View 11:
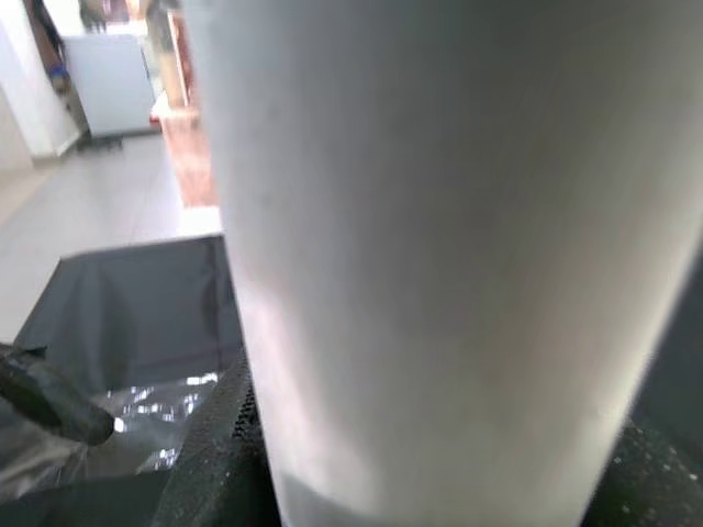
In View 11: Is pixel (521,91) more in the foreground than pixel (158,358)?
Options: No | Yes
Yes

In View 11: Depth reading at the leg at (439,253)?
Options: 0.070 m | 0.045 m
0.045 m

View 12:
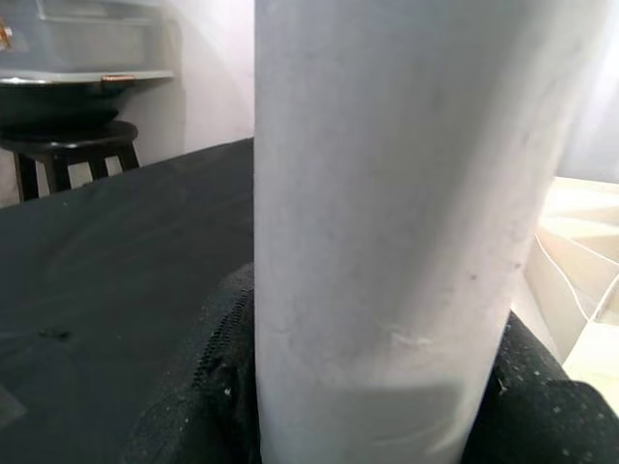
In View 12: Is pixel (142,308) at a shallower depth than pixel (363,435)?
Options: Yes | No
No

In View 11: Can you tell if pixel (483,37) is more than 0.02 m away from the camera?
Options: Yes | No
Yes

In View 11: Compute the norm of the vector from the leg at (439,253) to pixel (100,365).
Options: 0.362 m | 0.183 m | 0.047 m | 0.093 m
0.362 m

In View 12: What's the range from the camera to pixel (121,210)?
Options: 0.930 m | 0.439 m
0.439 m

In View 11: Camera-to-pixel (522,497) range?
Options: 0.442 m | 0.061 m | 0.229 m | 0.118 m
0.061 m

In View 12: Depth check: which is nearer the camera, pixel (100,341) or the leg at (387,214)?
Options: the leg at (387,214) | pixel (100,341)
the leg at (387,214)

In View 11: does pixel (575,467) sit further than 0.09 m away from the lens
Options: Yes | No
No

